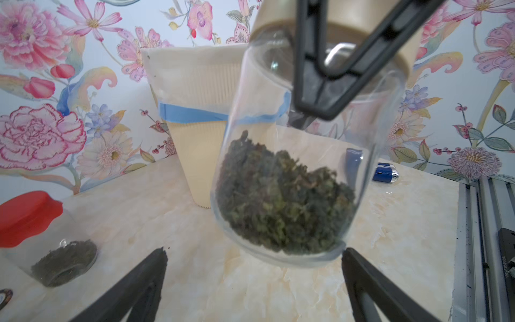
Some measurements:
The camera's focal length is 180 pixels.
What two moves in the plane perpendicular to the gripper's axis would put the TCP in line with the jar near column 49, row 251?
Left: 29 centimetres, then down: 14 centimetres.
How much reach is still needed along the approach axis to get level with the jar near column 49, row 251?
11 centimetres.
